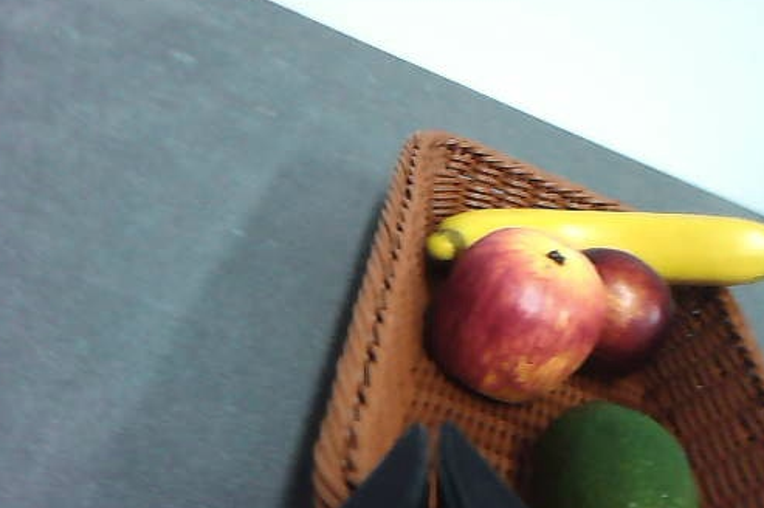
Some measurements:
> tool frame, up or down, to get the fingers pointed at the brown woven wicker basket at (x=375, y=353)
It's down.
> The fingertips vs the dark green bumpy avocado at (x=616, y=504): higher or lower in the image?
The fingertips are higher in the image.
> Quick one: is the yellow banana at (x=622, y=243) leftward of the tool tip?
no
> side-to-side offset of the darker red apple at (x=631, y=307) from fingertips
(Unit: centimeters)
Estimate: 9.1 cm to the right.
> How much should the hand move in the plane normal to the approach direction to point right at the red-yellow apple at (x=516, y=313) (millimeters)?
The alignment correction needed for the red-yellow apple at (x=516, y=313) in the gripper's frame is 32 mm to the right and 40 mm down.
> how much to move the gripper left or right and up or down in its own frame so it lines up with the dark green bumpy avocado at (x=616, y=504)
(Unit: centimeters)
Shift 5.7 cm to the right and 7.6 cm down.
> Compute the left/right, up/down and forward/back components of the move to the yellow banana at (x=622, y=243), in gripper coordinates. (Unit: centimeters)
Measured from the fingertips in the tool frame, the yellow banana at (x=622, y=243) lies 9.8 cm to the right, 4.3 cm down and 24.7 cm forward.
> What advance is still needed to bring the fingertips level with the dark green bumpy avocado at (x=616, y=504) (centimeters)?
That'd be 8.0 cm.
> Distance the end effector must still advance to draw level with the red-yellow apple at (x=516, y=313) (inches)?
About 5.8 in, forward only.
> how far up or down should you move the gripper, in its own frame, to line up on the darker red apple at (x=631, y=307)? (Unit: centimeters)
The TCP, moving up or down in the gripper's frame to center on the darker red apple at (x=631, y=307), needs to go 5.7 cm down.
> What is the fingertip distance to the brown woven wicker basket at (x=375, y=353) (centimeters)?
About 10.2 cm straight-line.
